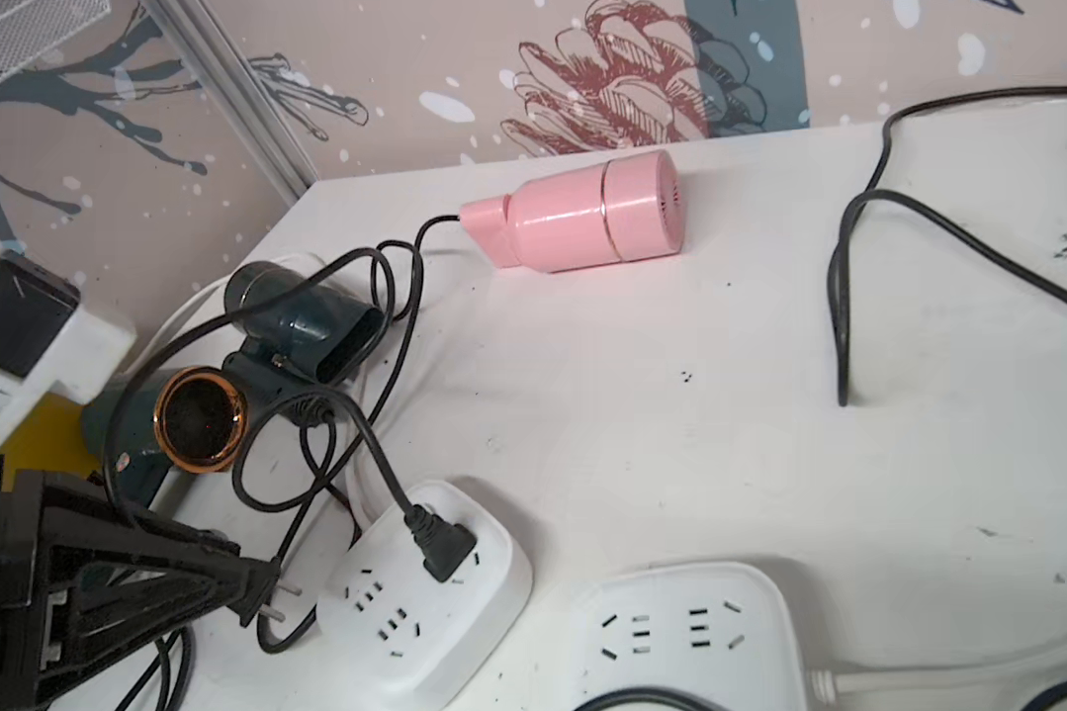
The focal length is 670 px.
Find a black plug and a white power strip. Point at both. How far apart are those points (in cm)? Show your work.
Black plug: pixel (442, 541), depth ≈ 34.4 cm
White power strip: pixel (415, 632), depth ≈ 32.8 cm
Gap in the image plane ≈ 4.0 cm
Depth gap = 34.4 − 32.8 = 1.6 cm
Straight-line distance = √(gap in the image plane² + depth gap²) = √(4.0² + 1.6²) = 4.3 cm
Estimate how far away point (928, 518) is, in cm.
30.0
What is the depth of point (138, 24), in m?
0.715
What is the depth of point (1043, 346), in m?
0.334
